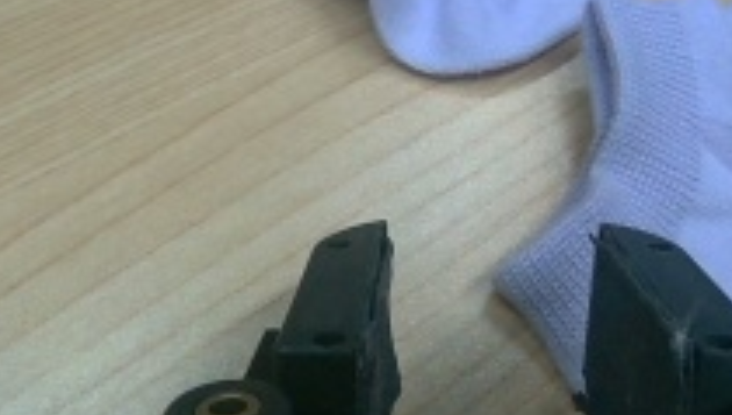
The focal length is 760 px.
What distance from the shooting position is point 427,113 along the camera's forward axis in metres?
0.141

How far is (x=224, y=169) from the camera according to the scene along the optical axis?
0.441 feet

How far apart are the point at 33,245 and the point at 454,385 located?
0.072 m

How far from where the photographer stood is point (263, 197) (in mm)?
131

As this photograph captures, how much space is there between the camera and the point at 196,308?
0.394ft

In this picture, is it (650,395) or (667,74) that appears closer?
(650,395)

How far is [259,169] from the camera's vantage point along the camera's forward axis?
134mm

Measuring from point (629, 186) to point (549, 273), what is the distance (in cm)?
2.0

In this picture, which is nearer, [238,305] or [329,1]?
[238,305]

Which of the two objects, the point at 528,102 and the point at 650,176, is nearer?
the point at 650,176

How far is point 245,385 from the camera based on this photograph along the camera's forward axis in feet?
0.233

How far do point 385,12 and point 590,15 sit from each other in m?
0.037

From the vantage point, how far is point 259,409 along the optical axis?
6.8 cm

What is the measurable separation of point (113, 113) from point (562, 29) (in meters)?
0.086

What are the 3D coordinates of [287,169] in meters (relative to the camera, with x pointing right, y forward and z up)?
(-0.013, 0.135, 0.007)

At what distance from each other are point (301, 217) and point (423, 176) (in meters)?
0.023

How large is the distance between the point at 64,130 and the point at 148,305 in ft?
0.127

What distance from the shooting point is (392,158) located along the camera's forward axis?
0.136m

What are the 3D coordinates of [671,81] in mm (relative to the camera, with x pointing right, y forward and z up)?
(53, 128, 22)

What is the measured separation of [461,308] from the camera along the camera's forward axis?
0.394 feet

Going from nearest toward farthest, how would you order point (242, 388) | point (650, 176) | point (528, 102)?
point (242, 388) → point (650, 176) → point (528, 102)

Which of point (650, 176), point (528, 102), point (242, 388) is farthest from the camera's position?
point (528, 102)

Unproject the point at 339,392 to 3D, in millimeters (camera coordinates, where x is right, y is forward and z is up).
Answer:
(-2, 71, -17)
